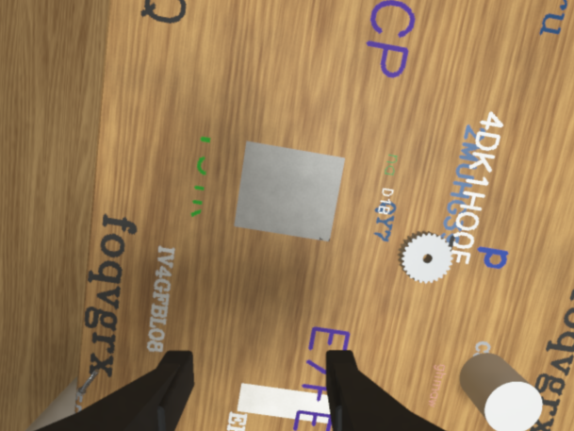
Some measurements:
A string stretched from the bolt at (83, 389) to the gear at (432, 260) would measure 22.1 centimetres.
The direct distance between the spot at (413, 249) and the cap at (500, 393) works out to 9.0 centimetres.
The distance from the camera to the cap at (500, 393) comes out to 19.0 centimetres.
